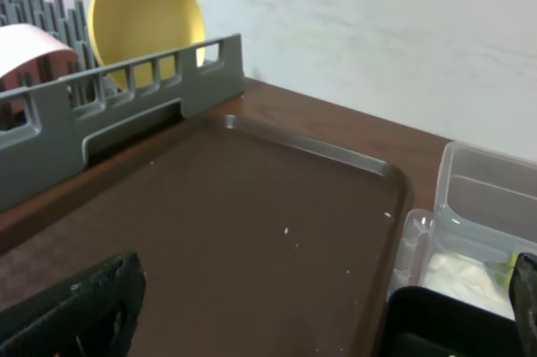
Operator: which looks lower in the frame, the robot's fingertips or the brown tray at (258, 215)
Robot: The robot's fingertips.
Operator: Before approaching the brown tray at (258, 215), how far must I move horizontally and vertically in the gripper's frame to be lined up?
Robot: 2.6 inches to the left; 5.7 inches down.
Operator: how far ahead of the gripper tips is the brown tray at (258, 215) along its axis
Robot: 9.5 inches.
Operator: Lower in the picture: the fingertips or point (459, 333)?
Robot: Point (459, 333).
